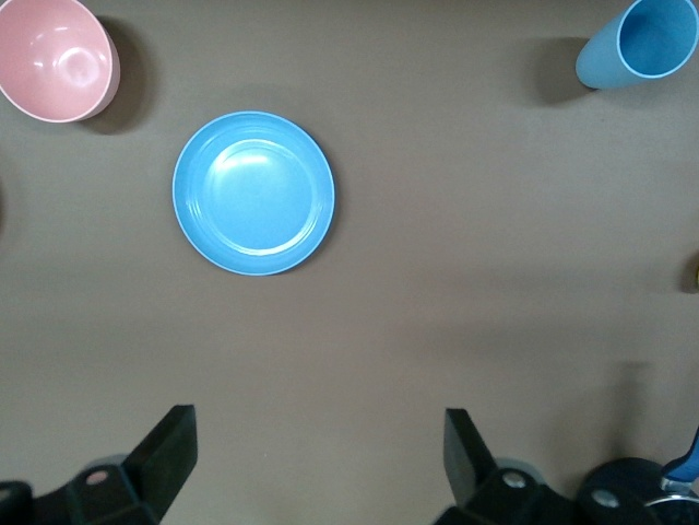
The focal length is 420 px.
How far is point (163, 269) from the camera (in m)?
0.559
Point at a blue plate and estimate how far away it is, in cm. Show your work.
Position in the image: (253, 188)
Edges: (253, 112), (253, 275)
Span in pixels = 275 − 112 = 163 px
Real span ≈ 20.0 cm
Distance from the camera = focal length × real span / span in pixels = 420 × 20.0 / 163 = 51.5 cm
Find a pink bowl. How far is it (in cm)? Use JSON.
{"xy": [59, 59], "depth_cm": 50.3}
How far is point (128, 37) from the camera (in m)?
0.509
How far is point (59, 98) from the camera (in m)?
0.506
